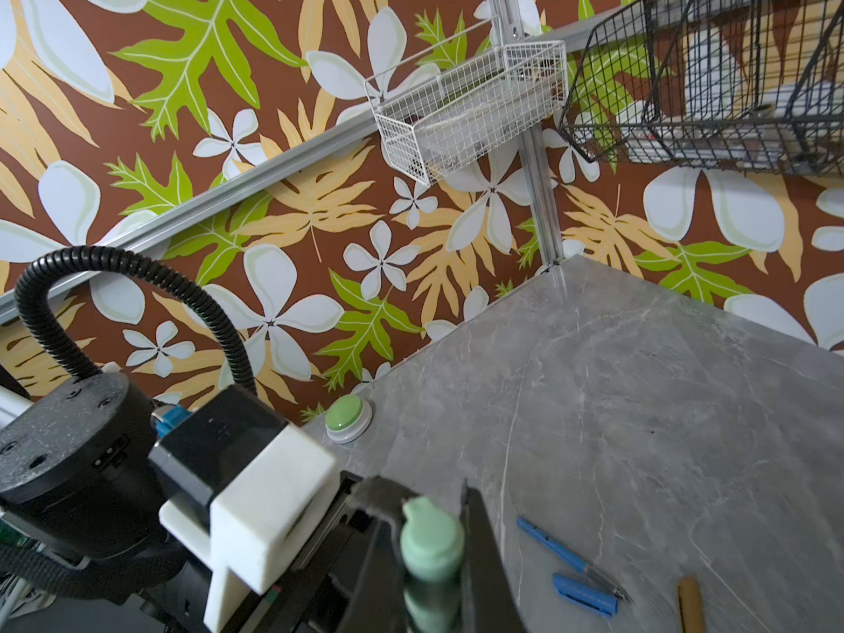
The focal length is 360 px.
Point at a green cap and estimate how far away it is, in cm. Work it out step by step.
Position in the image: (434, 533)
Edges: (401, 536), (463, 541)
Apparent size = √((463 - 401)² + (541 - 536)²) = 62 px
Actual size ≈ 1.3 cm
Distance = focal length × actual size / apparent size = 360 × 1.3 / 62 = 7.5 cm
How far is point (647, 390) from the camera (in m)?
0.49
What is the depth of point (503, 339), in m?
0.68
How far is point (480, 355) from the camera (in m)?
0.67
